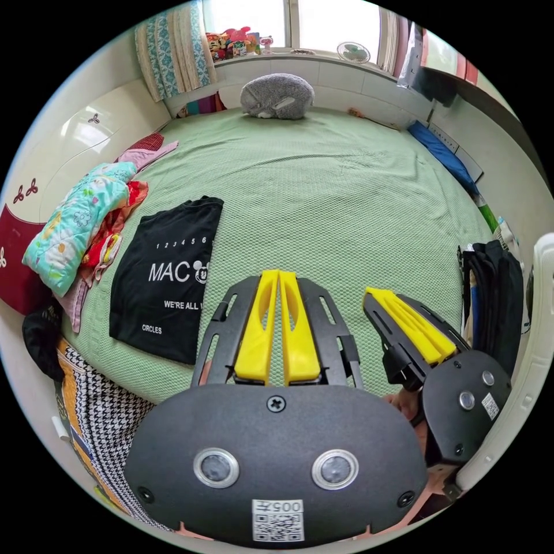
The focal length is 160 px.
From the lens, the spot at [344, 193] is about 39.5 cm away.
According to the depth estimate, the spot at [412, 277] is 30.6 cm from the camera.
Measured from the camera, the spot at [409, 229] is 34.8 cm away.
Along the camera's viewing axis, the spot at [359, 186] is 40.6 cm out.
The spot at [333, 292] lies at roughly 31.2 cm from the camera.
